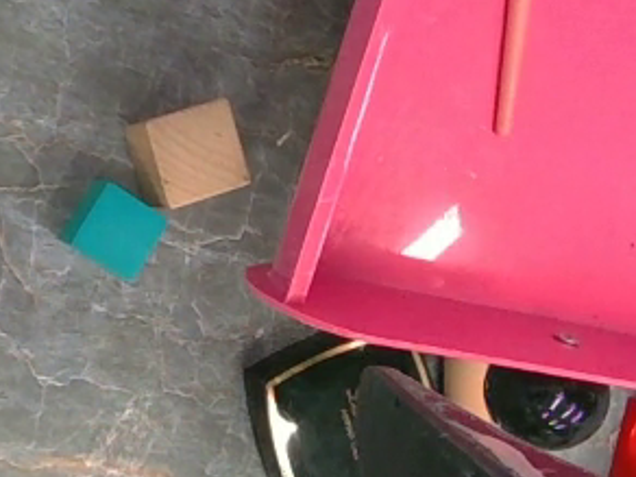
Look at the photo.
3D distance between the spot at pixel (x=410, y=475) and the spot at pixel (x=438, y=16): 0.14 m
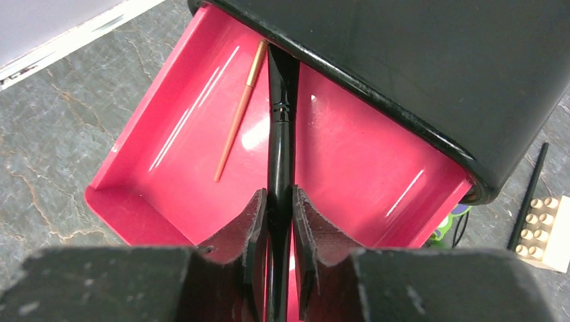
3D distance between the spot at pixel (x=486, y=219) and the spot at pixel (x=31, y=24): 0.60 m
